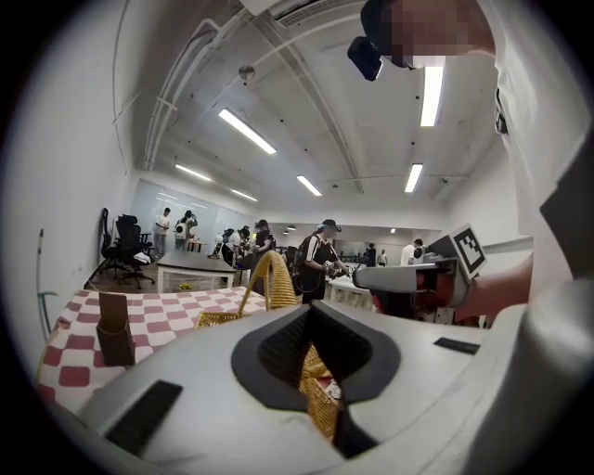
distance from camera to point (366, 221):
4.6 metres
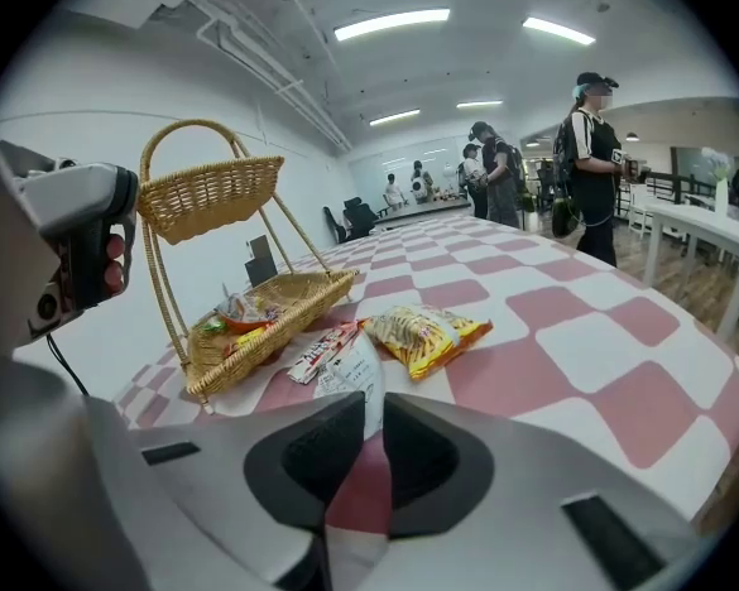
distance from camera to point (244, 273):
1.4 metres
